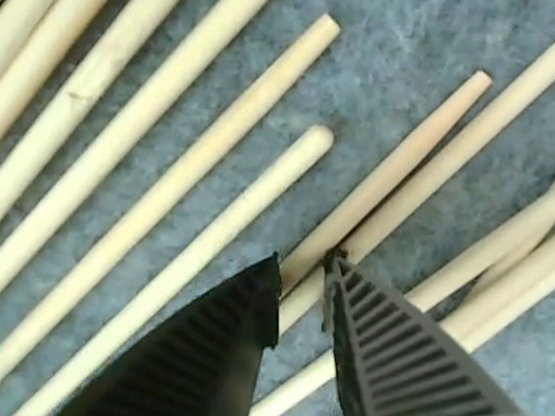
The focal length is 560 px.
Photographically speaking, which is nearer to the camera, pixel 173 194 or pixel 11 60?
pixel 11 60

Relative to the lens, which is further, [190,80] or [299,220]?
[299,220]

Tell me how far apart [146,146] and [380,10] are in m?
0.048

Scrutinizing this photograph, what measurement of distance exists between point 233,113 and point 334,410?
0.093 metres

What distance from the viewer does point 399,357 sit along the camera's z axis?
93 mm

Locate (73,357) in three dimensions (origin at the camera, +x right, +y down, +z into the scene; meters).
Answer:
(-0.044, 0.032, 0.127)

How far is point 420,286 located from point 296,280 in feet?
0.100

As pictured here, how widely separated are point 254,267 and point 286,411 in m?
0.054

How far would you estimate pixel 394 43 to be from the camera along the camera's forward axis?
3.92 inches

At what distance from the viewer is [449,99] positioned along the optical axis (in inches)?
4.25

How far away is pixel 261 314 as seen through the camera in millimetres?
113

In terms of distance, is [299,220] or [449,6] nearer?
[449,6]

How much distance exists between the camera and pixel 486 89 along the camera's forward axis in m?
0.108

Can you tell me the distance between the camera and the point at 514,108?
0.110 metres

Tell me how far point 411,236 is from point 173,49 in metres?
0.066

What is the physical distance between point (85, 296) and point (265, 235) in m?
0.039

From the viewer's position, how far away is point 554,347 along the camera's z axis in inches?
6.08

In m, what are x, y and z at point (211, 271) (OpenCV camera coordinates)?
(-0.014, 0.014, 0.122)

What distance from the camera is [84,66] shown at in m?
0.091

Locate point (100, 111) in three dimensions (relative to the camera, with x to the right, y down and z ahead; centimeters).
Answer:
(-3.1, -1.7, 9.8)

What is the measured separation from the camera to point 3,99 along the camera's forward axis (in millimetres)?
91
